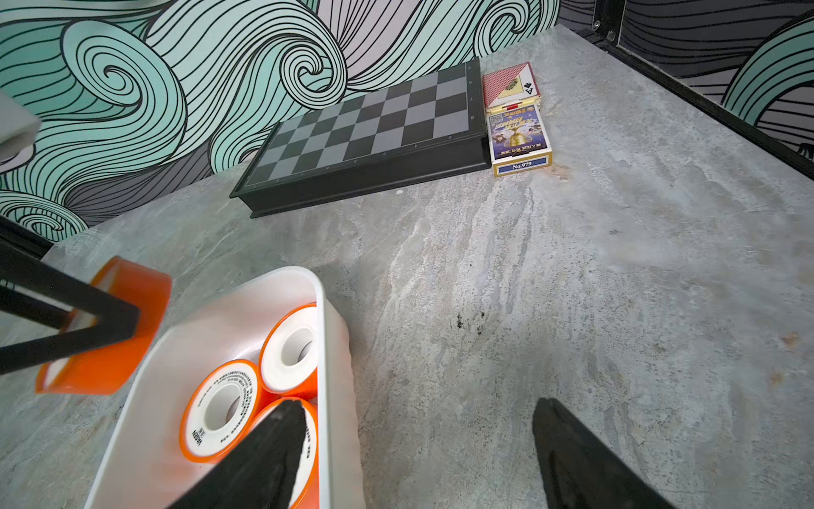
If the orange-rimmed white-faced spool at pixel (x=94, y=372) is the target, is a leftward correction in the camera view the wrong move?
a) no
b) yes
a
To bring the orange-rimmed sealing tape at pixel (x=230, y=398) and the gripper together by moving only the gripper, which way should it go in the camera view: left or right?
a) left
b) right
a
Suppose one were moved onto the camera's line of sight to the other, both keeping their distances. Which of the orange-rimmed sealing tape or the orange-rimmed white-faced spool would be blocked?
a) the orange-rimmed sealing tape
b) the orange-rimmed white-faced spool
a
If you scanned the image starting at its left edge, which would you reach last, the orange-rimmed sealing tape or the orange-rimmed white-faced spool?
a) the orange-rimmed sealing tape
b) the orange-rimmed white-faced spool
a
Measuring sideways from the white storage box at pixel (x=145, y=474), which edge of the frame, right or left, could a ruler reach in the shortest distance?
a) right
b) left
b
